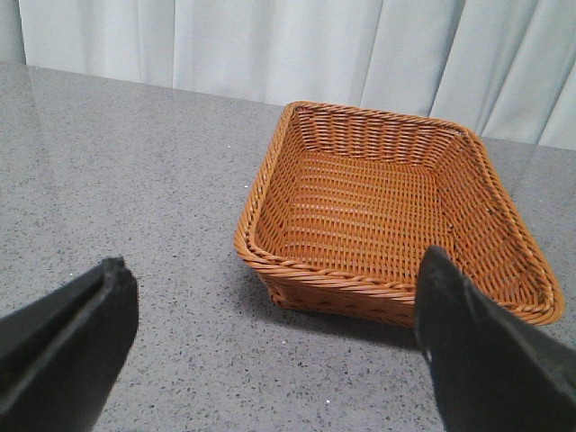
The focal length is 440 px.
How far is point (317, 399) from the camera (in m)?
0.30
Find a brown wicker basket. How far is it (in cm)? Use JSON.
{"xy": [358, 188], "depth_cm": 52.3}
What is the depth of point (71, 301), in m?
0.08
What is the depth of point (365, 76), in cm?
70.8
